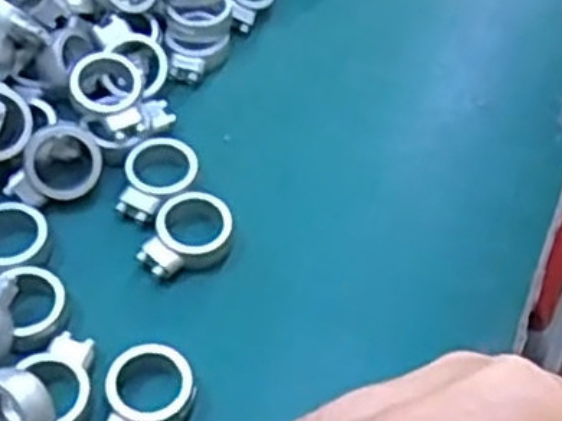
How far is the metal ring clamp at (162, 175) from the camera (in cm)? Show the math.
Opposite edges: (149, 138), (149, 225)
True span: about 3.0 cm
Span in pixels = 225 - 138 = 87 px
Focal length: about 950 px
Distance from the camera = focal length * true span / span in pixels = 950 * 3.0 / 87 = 32.8 cm
